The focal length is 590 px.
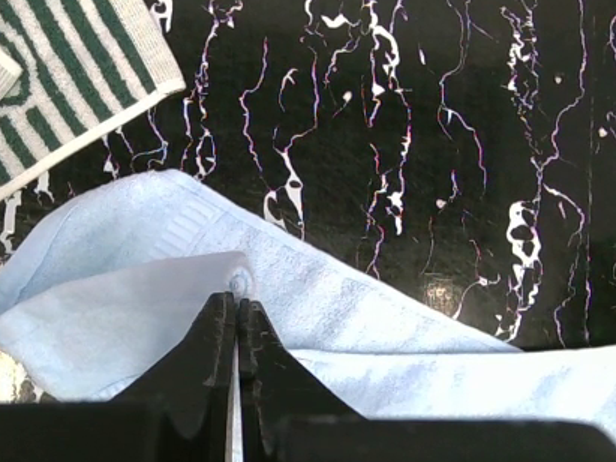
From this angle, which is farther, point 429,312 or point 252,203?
point 429,312

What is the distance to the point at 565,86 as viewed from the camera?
41.9 centimetres

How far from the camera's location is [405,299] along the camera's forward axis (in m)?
0.369

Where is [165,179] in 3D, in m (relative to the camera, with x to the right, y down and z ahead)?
(-0.080, -0.029, 0.320)

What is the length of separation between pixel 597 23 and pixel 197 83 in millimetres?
288

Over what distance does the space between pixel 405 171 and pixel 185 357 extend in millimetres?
296

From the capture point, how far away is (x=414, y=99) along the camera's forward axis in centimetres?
38.2

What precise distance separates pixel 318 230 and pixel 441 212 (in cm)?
8.3

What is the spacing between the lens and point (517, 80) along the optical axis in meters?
0.408

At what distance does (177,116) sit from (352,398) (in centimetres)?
19.6

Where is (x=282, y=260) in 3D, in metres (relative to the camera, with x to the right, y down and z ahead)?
(-0.016, 0.017, 0.344)

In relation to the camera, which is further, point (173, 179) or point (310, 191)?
point (310, 191)

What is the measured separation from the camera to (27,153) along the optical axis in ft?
0.994

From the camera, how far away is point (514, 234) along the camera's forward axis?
39.8cm

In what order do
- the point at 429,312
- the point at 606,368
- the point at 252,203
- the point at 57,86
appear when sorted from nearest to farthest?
1. the point at 57,86
2. the point at 252,203
3. the point at 429,312
4. the point at 606,368

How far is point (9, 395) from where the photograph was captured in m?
0.296

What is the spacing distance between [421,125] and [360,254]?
0.093 metres

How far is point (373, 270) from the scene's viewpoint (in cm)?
36.6

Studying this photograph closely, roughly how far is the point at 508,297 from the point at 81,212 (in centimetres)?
27.2

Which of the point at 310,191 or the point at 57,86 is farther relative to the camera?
the point at 310,191

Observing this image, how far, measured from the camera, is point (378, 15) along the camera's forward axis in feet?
1.242

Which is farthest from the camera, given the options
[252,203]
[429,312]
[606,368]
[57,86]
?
[606,368]

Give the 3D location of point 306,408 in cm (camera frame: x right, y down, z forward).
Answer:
(0.0, 2.4, 8.0)
